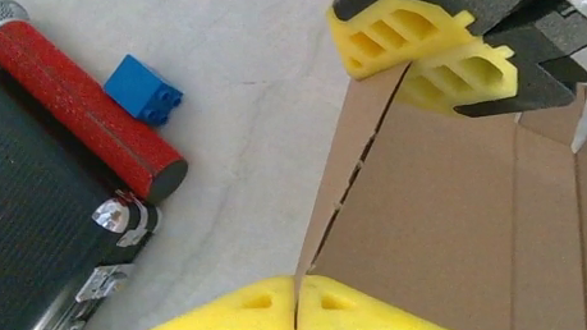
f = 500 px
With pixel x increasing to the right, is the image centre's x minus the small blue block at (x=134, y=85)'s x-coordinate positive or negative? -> positive
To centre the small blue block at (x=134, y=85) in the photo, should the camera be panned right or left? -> left
